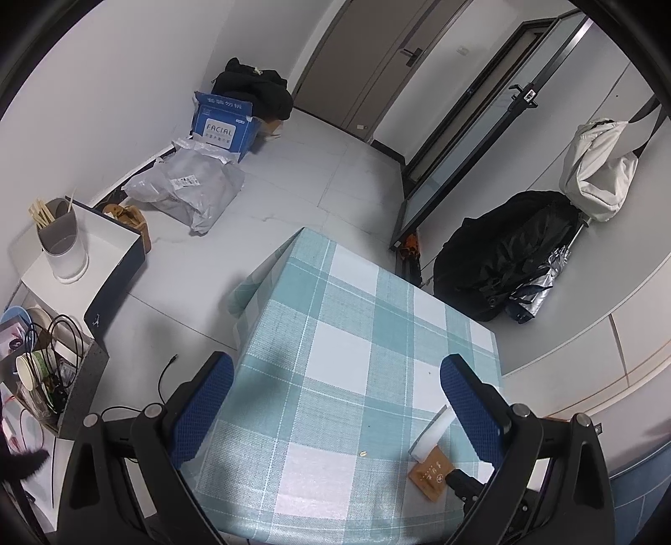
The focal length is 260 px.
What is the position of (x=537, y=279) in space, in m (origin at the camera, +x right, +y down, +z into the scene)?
(0.459, -0.013, 0.455)

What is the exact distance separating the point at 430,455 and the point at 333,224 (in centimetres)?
101.2

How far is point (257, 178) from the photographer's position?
107.8 centimetres

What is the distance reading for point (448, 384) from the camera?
95mm

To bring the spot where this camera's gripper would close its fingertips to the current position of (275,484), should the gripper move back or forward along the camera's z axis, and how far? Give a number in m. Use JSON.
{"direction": "forward", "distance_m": 0.040}

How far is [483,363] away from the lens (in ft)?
1.29

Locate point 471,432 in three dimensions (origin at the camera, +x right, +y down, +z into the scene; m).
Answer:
(0.049, 0.052, 0.072)

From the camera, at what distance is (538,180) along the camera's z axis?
58.6 cm

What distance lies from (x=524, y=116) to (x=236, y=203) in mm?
1266

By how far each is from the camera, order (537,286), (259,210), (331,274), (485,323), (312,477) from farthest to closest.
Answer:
1. (259,210)
2. (485,323)
3. (537,286)
4. (331,274)
5. (312,477)

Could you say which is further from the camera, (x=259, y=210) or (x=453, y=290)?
(x=259, y=210)

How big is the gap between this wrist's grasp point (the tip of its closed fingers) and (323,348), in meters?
0.15

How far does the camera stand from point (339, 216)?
1193 millimetres

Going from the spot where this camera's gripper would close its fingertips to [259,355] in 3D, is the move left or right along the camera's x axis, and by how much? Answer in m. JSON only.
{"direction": "left", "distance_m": 0.073}

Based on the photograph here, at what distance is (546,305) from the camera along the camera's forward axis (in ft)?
1.54

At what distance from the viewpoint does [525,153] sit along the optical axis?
2.175ft

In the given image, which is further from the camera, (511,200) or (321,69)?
(321,69)

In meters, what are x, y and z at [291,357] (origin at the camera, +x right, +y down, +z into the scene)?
(-0.044, 0.072, 0.252)

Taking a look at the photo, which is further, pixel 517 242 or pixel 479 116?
pixel 479 116

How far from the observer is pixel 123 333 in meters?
0.48

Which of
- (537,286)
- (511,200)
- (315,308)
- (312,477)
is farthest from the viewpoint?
(511,200)

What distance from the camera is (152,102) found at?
1.740 ft

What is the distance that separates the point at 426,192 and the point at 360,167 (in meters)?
0.60

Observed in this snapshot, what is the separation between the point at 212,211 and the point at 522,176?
3.437ft

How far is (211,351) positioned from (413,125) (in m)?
2.31

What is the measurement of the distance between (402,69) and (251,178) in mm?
1694

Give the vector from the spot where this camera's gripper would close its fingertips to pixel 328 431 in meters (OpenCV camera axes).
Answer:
(-0.006, 0.108, 0.093)
